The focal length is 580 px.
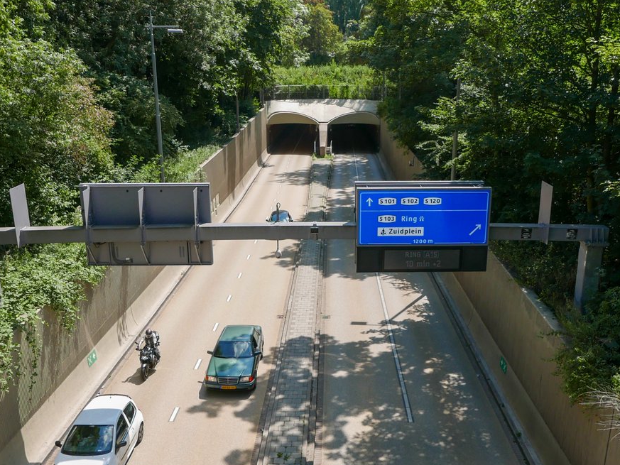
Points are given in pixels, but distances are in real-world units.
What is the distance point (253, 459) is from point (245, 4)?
35855 millimetres

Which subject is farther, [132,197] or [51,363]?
[51,363]

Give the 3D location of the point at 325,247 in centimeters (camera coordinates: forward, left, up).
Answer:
(3308, -86, -84)

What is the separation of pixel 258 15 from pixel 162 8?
1610 cm

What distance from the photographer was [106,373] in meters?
18.7

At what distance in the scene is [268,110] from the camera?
62448 millimetres

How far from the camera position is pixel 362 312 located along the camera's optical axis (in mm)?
24543

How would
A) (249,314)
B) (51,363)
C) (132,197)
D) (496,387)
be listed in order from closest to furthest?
(132,197)
(51,363)
(496,387)
(249,314)

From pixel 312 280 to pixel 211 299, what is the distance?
5172 mm

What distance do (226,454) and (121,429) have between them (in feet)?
9.10

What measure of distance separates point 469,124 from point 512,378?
9.15 m

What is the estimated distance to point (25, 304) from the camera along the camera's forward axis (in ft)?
46.7

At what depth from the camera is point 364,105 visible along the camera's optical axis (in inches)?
2432

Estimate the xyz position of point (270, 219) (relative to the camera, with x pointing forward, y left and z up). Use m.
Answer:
(33.55, 2.28, 0.78)

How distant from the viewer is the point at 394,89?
4385 centimetres

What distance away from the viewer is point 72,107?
19.7 meters

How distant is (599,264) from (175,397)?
478 inches

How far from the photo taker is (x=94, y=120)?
22.1 m

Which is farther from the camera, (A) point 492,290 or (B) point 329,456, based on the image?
(A) point 492,290

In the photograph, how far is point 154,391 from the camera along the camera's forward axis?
1784cm

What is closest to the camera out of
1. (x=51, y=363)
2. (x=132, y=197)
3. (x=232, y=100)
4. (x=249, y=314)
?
(x=132, y=197)

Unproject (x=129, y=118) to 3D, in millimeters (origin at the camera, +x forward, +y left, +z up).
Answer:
(29556, 9316, 5902)
